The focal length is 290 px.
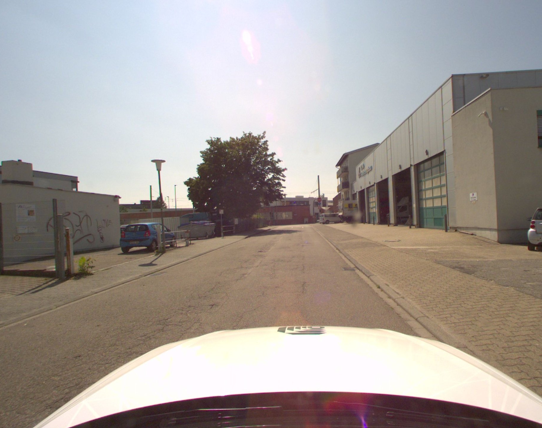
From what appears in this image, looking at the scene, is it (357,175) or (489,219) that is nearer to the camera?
(489,219)

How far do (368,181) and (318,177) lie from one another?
22845 mm

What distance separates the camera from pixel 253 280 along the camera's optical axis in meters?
7.14

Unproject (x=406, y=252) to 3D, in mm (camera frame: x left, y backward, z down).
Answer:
(-4931, -9975, 1354)

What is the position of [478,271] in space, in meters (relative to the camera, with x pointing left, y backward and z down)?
(-4.68, -6.07, 1.27)

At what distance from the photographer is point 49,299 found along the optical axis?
6.78 metres

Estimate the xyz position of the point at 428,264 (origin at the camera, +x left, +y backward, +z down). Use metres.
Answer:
(-4.23, -7.35, 1.34)

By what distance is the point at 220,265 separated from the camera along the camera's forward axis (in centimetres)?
1021

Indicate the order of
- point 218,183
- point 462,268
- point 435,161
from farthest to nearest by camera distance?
point 218,183, point 435,161, point 462,268

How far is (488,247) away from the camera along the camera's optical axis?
10584 mm

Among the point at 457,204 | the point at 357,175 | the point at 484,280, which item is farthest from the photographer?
the point at 357,175

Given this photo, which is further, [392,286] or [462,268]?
[462,268]

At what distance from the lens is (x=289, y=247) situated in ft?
49.3

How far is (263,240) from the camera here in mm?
20337

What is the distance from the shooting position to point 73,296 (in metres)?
7.04

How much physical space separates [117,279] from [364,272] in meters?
7.10

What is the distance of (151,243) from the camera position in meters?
15.2

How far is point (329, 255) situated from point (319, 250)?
6.57 ft

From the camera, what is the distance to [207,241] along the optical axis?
20.6 m

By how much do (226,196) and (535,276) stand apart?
30.3 meters

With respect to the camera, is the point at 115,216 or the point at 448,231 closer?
the point at 448,231

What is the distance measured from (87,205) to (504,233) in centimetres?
2151

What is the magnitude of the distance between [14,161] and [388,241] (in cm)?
1799
